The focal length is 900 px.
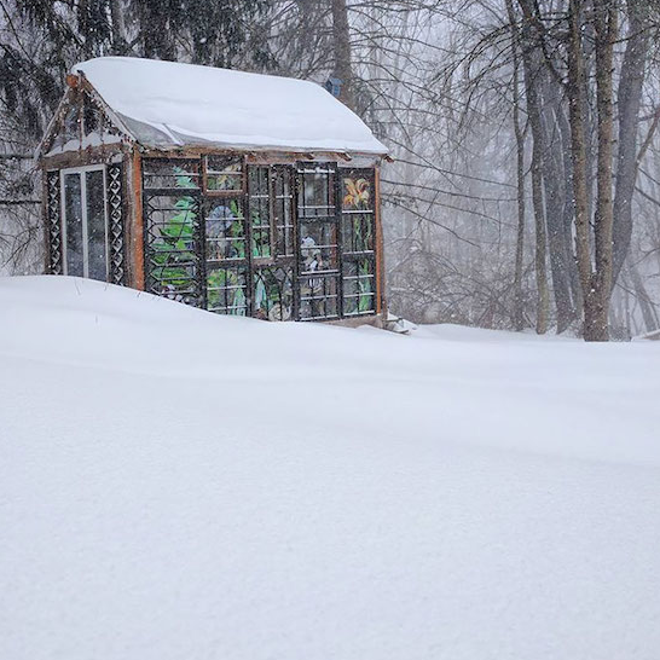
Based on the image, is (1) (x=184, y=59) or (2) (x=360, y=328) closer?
(2) (x=360, y=328)

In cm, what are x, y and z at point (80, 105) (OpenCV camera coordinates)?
(-301, -270, 1090)

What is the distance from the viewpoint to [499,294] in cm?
1818

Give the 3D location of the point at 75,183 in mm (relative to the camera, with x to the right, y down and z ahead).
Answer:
(-3187, -1840, 11260)

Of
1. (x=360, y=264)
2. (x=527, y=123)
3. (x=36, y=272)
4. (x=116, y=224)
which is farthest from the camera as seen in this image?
(x=36, y=272)

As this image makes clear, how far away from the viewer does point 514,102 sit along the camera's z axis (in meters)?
14.8

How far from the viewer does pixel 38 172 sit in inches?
556

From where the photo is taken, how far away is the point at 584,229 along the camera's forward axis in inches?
486

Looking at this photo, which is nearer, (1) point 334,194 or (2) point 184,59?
(1) point 334,194

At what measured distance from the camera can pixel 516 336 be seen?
13.0 m

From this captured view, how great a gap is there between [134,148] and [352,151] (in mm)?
3022

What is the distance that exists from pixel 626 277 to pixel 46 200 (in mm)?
21794

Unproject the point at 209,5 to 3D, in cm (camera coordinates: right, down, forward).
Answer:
(-207, -556, 1565)

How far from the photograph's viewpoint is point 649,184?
31887 mm

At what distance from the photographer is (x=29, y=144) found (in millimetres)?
13777

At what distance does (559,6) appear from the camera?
18662 mm

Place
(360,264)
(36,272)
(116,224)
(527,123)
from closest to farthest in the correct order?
(116,224), (360,264), (527,123), (36,272)

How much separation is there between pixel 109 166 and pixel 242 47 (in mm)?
6972

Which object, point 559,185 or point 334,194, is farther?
point 559,185

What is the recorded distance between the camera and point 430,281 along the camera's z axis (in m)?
20.4

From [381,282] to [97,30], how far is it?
650cm

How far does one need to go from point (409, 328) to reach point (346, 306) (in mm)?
1015

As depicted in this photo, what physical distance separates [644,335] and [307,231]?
7924mm
